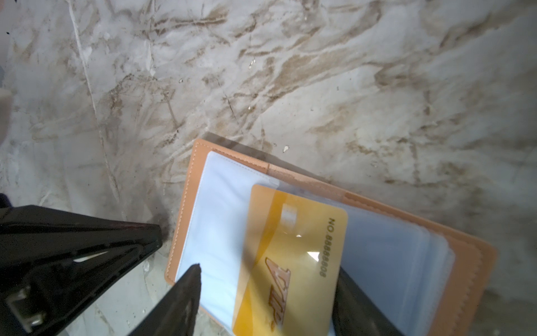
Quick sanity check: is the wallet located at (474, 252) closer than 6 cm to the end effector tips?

no

